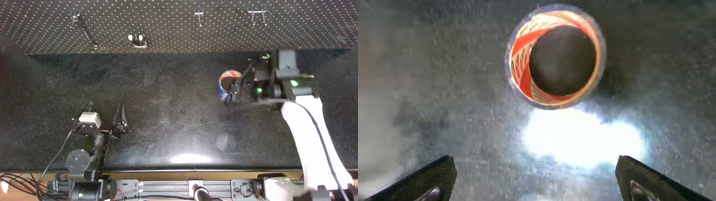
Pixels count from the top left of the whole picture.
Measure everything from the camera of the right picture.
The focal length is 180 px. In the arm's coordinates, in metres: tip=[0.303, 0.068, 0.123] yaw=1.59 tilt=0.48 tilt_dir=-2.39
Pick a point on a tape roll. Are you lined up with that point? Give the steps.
Tape roll: at (557, 56)
Spot straight below the gripper: (571, 115)
Error right in the image: about -0.019 m
Error up in the image: about 0.066 m
Image right, in the arm's axes = (cos(yaw), sin(yaw)) = (cos(1.59), sin(1.59)) = (-0.019, 1.000)
Image up, in the arm's axes = (-sin(yaw), cos(yaw)) = (-1.000, -0.019)
Move = error right * image right + error up * image up = -0.019 * (-0.019, 1.000) + 0.066 * (-1.000, -0.019) = (-0.066, -0.020) m
Target = tip + move = (0.303, 0.068) + (-0.066, -0.020) = (0.237, 0.048) m
Distance to move = sqrt((-0.066)^2 + (-0.020)^2) = 0.069 m
Lined up (within 0.02 m)? 0.069 >= 0.02, so no
